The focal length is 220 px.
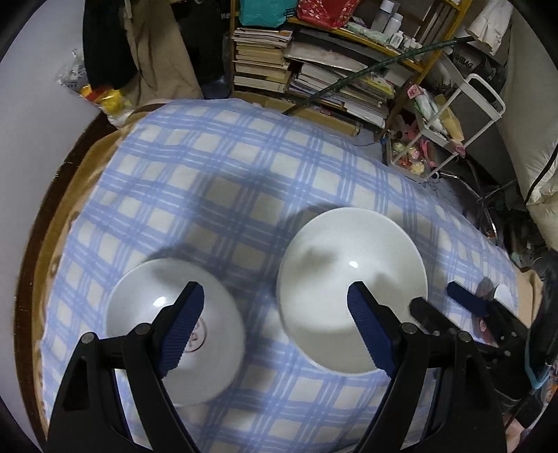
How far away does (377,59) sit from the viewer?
20.59 inches

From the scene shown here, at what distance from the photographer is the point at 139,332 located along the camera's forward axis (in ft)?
0.208

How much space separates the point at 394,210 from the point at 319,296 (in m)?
0.149

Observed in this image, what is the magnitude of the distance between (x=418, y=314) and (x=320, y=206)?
0.148 metres

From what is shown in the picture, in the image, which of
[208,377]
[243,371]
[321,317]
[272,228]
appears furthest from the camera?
[272,228]

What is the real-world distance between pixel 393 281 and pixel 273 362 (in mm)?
137

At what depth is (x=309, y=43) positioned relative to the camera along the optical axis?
0.569 metres

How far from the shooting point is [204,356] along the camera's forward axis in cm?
15.5

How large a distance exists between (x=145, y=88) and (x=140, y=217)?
0.757m

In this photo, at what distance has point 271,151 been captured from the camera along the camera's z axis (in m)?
0.246

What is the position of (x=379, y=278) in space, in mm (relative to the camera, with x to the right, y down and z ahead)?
(102, 50, 190)

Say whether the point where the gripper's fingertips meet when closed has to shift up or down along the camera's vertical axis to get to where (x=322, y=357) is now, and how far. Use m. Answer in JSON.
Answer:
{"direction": "down", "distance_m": 0.065}

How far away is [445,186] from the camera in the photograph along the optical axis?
0.841 meters

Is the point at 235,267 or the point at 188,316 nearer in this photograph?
the point at 188,316

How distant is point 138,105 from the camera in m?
0.641

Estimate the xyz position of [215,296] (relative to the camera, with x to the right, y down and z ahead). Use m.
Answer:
(-0.043, 0.050, 0.146)

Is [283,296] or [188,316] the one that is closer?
[188,316]

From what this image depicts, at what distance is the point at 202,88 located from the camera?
774 millimetres

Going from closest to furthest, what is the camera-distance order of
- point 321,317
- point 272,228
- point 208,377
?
1. point 208,377
2. point 321,317
3. point 272,228

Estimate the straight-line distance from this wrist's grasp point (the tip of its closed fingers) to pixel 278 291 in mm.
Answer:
15

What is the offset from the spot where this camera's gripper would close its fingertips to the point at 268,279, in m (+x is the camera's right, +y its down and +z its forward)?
(-0.007, 0.015, 0.068)

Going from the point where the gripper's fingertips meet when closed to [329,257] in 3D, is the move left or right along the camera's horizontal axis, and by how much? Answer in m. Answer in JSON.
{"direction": "right", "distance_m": 0.050}

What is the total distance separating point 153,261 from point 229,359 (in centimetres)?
9.2

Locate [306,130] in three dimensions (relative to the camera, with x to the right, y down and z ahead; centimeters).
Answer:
(4.3, -13.6, 28.3)

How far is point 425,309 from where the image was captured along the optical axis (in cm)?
12.8

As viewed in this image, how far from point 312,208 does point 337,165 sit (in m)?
0.071

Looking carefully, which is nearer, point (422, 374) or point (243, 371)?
point (422, 374)
